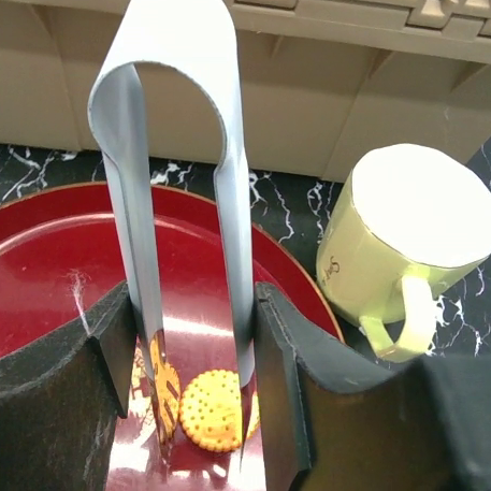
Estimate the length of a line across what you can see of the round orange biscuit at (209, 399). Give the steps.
Physical size ≈ 4.5 cm
Edge pixels: (209, 371), (211, 450)
Size in the image = sqrt((211 - 209)^2 + (450 - 371)^2) = 79 px
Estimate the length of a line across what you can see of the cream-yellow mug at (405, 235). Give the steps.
Physical size ≈ 11.9 cm
Edge pixels: (350, 321), (455, 160)
Size in the image = sqrt((455 - 350)^2 + (321 - 160)^2) = 192 px
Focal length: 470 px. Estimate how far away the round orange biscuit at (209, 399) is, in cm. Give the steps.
Depth = focal length * physical size / size in the image = 470 * 4.5 / 79 = 26.8 cm
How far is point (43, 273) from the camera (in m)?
0.325
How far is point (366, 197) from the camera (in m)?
0.251
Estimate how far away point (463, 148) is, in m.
0.343
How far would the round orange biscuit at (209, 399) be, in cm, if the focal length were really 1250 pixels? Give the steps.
Depth = focal length * physical size / size in the image = 1250 * 4.5 / 79 = 71.2 cm
